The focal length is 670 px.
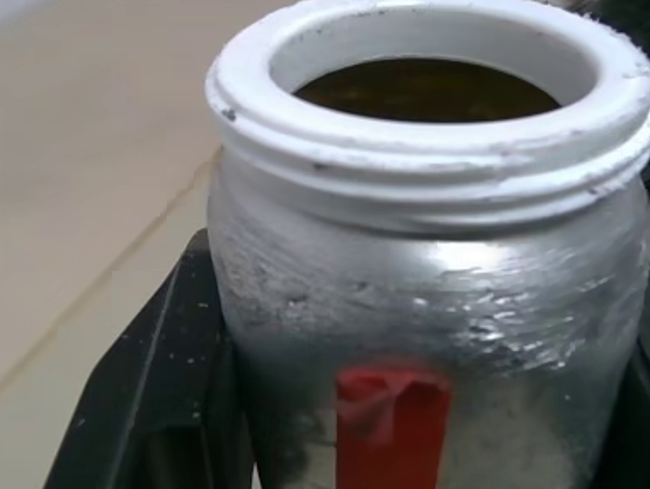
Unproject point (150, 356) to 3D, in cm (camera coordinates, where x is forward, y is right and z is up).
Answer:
(6.6, -1.7, -1.1)

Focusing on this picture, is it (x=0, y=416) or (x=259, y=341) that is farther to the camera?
(x=0, y=416)

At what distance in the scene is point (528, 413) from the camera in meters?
0.061

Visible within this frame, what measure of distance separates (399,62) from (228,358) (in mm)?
37

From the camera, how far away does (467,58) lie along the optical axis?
7.2 centimetres

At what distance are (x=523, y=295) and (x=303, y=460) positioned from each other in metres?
0.029

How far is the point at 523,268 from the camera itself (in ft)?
0.181

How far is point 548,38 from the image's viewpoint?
66 millimetres

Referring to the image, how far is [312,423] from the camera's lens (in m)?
0.065

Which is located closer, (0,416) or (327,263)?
(327,263)

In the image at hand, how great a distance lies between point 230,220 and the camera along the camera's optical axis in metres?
0.062

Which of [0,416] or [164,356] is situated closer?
[164,356]

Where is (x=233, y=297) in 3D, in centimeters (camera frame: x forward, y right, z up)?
(6.5, -0.9, -0.5)

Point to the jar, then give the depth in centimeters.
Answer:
(429,292), 5.5 centimeters

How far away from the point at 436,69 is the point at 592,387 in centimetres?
3.7

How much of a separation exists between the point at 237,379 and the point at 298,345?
0.040 ft

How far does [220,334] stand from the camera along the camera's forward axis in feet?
0.223

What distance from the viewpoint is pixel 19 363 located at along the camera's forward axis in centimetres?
29.7
